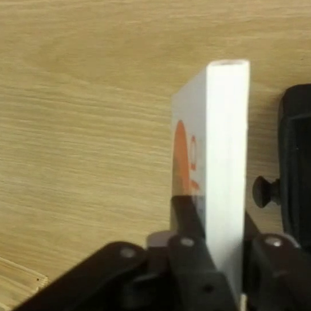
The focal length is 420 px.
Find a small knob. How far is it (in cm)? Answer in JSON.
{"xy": [266, 192], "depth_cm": 32.9}
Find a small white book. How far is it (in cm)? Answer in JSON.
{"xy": [226, 155], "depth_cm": 13.6}
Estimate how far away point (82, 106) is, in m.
0.372
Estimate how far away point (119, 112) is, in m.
0.362
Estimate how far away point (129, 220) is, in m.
0.410
